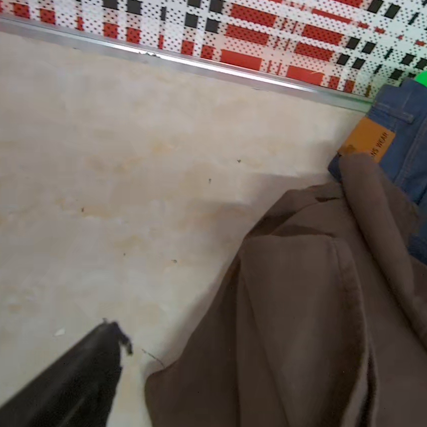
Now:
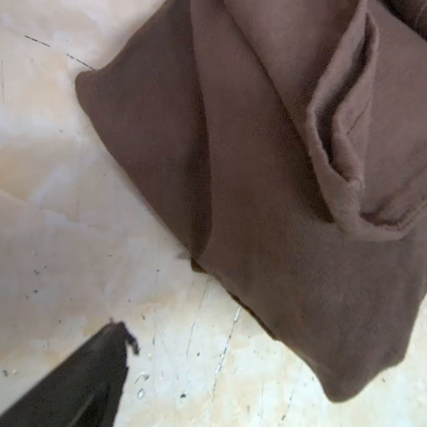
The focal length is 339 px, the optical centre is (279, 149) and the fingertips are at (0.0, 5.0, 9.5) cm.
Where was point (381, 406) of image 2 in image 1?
out of view
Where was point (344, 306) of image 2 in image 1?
out of view
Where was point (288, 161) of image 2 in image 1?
out of view
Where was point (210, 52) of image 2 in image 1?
[247, 367]
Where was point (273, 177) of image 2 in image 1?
out of view
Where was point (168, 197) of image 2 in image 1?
out of view
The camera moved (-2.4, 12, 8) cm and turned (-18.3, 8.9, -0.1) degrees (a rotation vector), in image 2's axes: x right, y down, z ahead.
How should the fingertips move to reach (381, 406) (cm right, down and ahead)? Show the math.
In image 1: out of view, so can't triangulate
Depth ≈ 23.8 cm
Right of the camera ≈ 7.1 cm
Down from the camera ≈ 17.0 cm
From the fingertips = (right, down, depth) − fingertips = (7.1, 17.0, 23.8) − (0.0, 5.0, 9.5) = (7.1, 12.0, 14.3) cm
If I closed now, would that point be between the fingertips? no
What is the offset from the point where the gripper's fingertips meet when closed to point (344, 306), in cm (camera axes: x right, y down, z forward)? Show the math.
In image 1: out of view, so can't triangulate
Depth ≈ 15.3 cm
Right of the camera ≈ 2.9 cm
Down from the camera ≈ 6.7 cm
From the fingertips = (right, down, depth) − fingertips = (2.9, 6.7, 15.3) − (0.0, 5.0, 9.5) = (2.9, 1.7, 5.8) cm
If I closed now, would that point be between the fingertips? no
